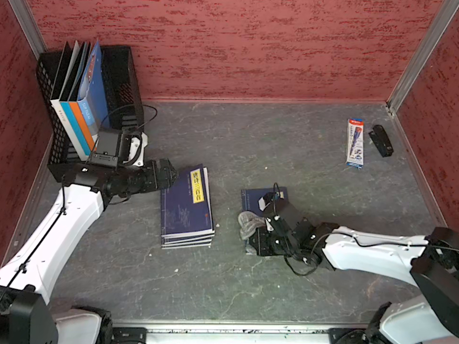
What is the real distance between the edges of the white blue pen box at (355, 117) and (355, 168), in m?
0.19
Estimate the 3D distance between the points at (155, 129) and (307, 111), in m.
0.53
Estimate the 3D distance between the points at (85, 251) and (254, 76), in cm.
74.4
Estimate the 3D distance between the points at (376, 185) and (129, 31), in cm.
87.5
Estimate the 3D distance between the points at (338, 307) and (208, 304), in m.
0.31
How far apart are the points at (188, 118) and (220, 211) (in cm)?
36.8
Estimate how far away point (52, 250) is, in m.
0.46
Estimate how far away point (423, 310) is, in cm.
53.3
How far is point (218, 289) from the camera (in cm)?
83.8
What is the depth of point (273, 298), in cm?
82.6
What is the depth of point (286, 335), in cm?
77.6
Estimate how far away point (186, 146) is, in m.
1.11
